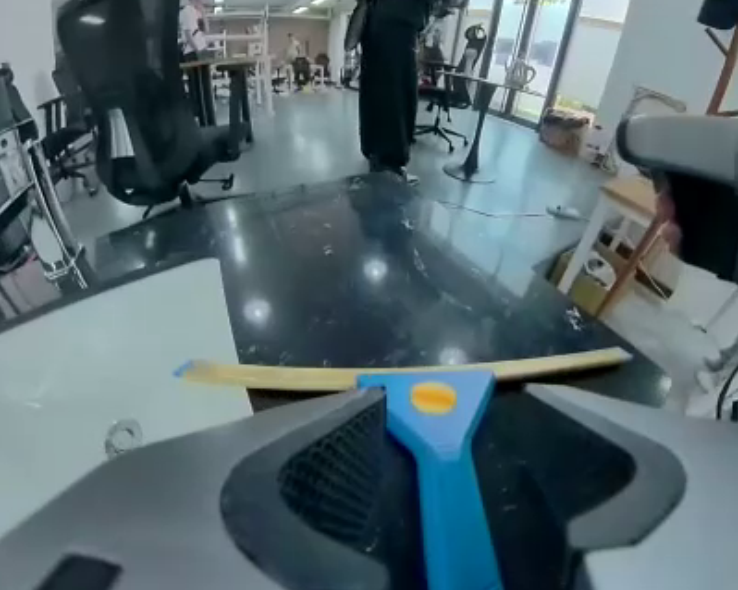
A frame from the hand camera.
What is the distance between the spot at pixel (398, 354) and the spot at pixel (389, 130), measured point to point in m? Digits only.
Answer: 1.60
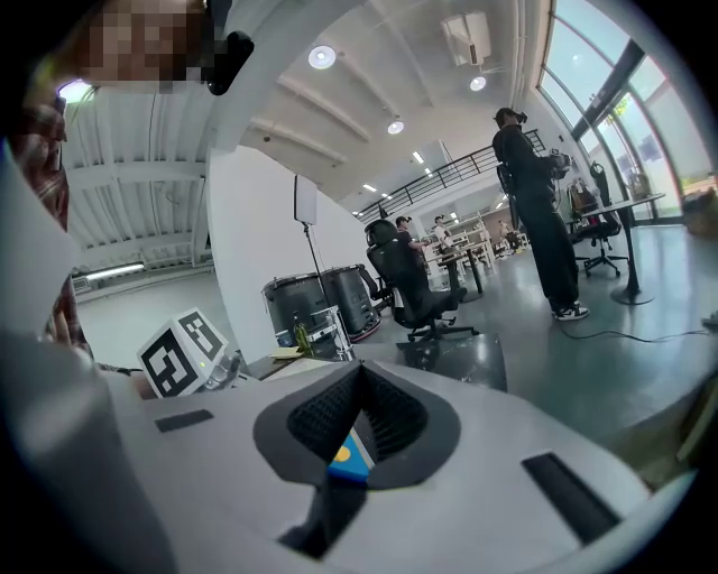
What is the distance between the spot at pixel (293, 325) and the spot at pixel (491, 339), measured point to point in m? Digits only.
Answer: 1.55
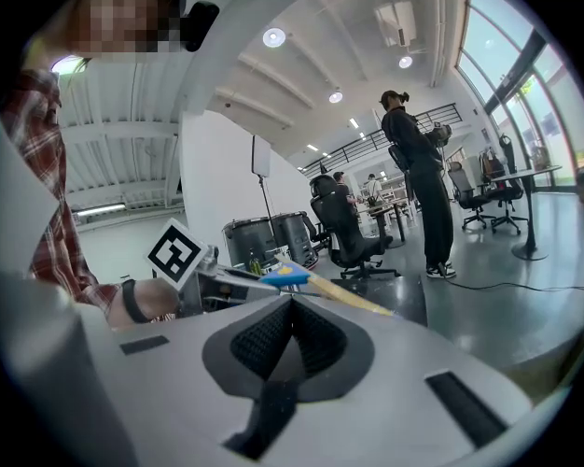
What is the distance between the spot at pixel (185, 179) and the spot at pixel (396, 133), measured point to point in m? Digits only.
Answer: 1.88
